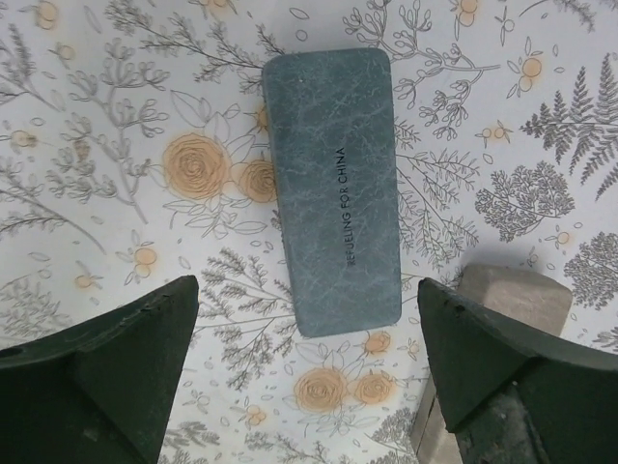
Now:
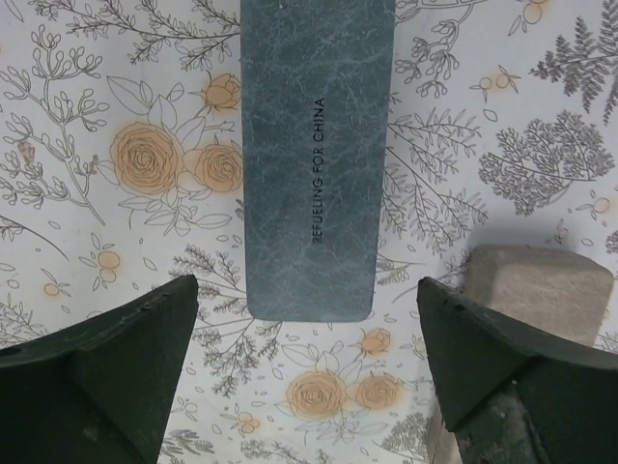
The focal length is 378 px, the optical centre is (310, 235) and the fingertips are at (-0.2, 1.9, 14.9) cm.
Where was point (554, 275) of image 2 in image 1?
[530, 291]
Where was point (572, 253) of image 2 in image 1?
[540, 275]
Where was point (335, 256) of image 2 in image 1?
[367, 274]
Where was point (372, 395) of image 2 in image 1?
[369, 391]
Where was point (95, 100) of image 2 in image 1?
[156, 109]
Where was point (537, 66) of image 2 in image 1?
[525, 124]
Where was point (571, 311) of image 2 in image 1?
[540, 321]
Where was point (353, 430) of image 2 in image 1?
[349, 423]
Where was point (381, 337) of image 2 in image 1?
[383, 339]
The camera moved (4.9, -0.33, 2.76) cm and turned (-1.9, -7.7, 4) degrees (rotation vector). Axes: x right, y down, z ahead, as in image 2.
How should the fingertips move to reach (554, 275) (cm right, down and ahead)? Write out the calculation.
In image 1: (530, 291)
Lens distortion: small
Without the rotation = (530, 291) rotated by (1.9, 7.7, -4) degrees = (607, 264)
Shift in x = 607 - 554 = 53 px
Pixels from centre = 607 - 310 = 297 px
Depth = (focal length * move right - pixels from centre * move ahead) / shift = (378 * 4.9 - 297 * 2.76) / 53 = (1852.2 - 819.72) / 53 = 1032.48 / 53 = 19.5 cm
Right of the camera ≈ 12.8 cm
Down from the camera ≈ 2.1 cm
Offset = (right, down, depth) - fingertips = (12.8, 2.1, 19.5) - (-0.2, 1.9, 14.9) = (13.0, 0.2, 4.6) cm
Would closing now pinch that exact spot? no
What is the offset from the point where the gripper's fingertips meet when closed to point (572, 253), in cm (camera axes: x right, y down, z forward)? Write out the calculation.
In image 1: (540, 275)
Lens distortion: small
Without the rotation = (540, 275) rotated by (1.9, 7.7, -4) degrees = (618, 246)
Shift in x = 618 - 572 = 46 px
Pixels from centre = 618 - 310 = 308 px
Depth = (focal length * move right - pixels from centre * move ahead) / shift = (378 * 4.9 - 308 * 2.76) / 46 = (1852.2 - 850.08) / 46 = 1002.12 / 46 = 21.8 cm
Right of the camera ≈ 15.3 cm
Down from the camera ≈ 1.1 cm
Offset = (right, down, depth) - fingertips = (15.3, 1.1, 21.8) - (-0.2, 1.9, 14.9) = (15.5, -0.8, 6.9) cm
Would closing now pinch that exact spot? no
